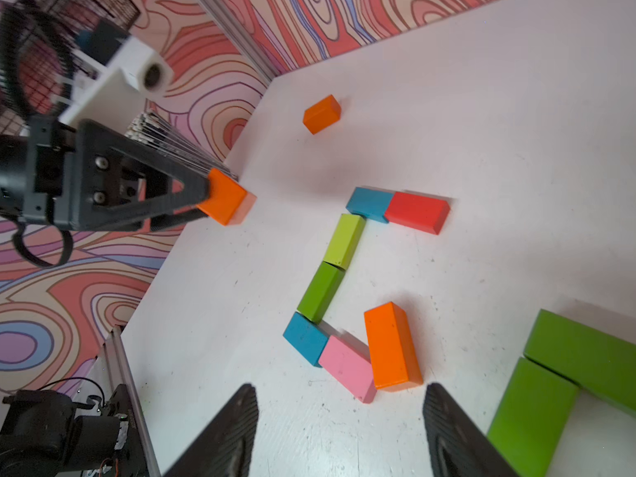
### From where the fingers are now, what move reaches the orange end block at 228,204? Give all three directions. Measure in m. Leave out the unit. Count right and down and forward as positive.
(-0.091, -0.015, 0.142)

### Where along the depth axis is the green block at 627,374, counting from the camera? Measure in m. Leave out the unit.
0.142

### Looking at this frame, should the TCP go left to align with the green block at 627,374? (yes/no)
no

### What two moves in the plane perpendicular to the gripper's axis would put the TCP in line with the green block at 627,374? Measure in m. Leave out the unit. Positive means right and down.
(0.145, 0.033)

